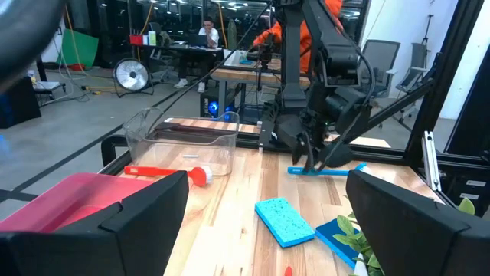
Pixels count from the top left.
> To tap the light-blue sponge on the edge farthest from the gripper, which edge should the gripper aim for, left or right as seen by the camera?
Right
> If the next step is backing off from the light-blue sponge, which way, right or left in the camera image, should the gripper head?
Left
